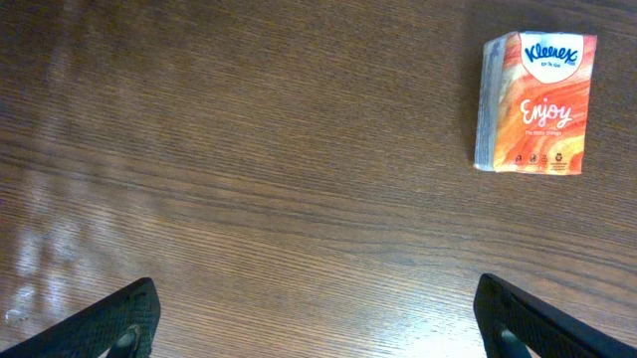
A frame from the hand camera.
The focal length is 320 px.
Tell me which way, left or right, the TCP should go for the yellow printed packet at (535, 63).
Answer:
right
in my own camera frame should I move up or down so I'm pointing straight at the yellow printed packet
Answer:
up
